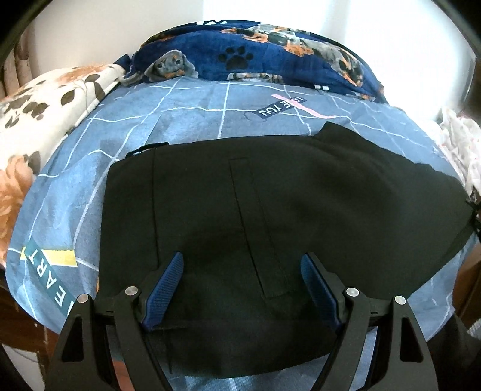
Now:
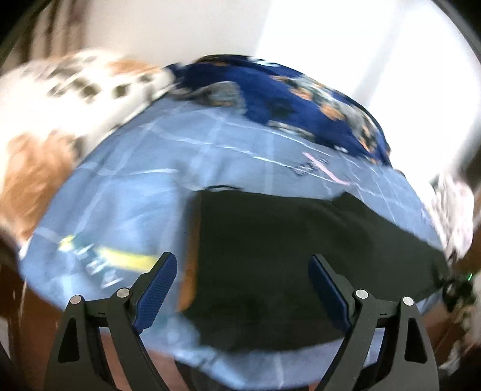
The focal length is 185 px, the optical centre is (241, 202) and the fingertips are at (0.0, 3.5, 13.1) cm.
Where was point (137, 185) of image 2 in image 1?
[71, 176]
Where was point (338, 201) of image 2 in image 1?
[321, 134]
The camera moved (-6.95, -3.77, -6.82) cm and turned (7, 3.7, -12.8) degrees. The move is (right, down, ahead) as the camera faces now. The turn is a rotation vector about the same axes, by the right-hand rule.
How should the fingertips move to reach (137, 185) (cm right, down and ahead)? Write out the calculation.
In image 1: (71, 176)
Lens distortion: too large to triangulate
Depth by eye ≈ 21.2 cm
Right of the camera ≈ -13.5 cm
Down from the camera ≈ -2.2 cm
Offset = (right, down, depth) - fingertips = (-13.5, -2.2, 21.2) - (0.0, 3.5, 13.1) = (-13.5, -5.7, 8.1) cm
Is that point where the fingertips would close? no
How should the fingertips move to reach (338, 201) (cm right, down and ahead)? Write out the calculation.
In image 1: (321, 134)
Lens distortion: too large to triangulate
Depth by eye ≈ 30.8 cm
Right of the camera ≈ 17.8 cm
Down from the camera ≈ -0.1 cm
Offset = (right, down, depth) - fingertips = (17.8, -0.1, 30.8) - (0.0, 3.5, 13.1) = (17.8, -3.6, 17.7) cm
Is that point where the fingertips would close? no
